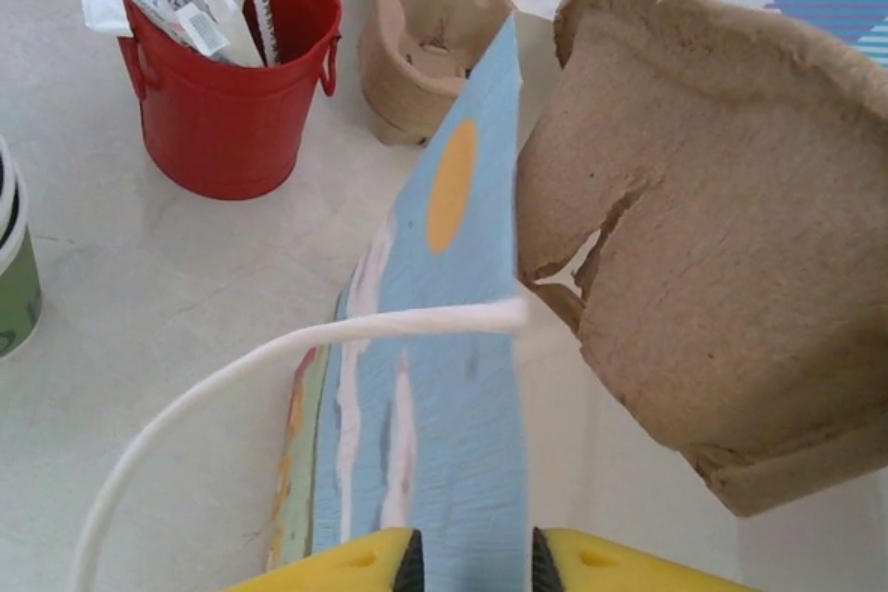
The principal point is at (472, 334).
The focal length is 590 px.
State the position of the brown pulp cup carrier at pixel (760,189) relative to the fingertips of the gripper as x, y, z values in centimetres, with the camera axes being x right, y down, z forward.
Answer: [3.5, -5.3, -2.0]
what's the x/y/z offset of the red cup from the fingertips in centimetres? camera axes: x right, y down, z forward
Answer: [-12.9, -14.2, 20.7]
